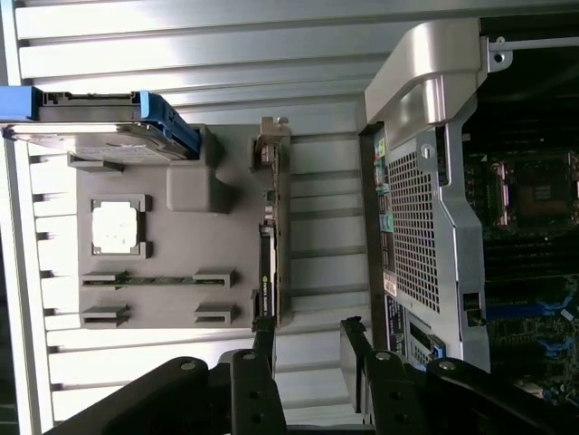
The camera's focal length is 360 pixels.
- From where this photo was taken, how far away is point (x=296, y=113)?
- 36.9 cm.
- What's the range from the camera to the gpu at (x=271, y=227)?
- 29.3 cm.
- Work out how far point (x=42, y=314) is from the camera's viewpoint.
- 37.2 cm.
- Estimate how far from the lens point (x=385, y=53) is.
- 36.8 cm.
- How far does the gpu at (x=271, y=227) sit from point (x=385, y=53)?
- 22.6 cm.
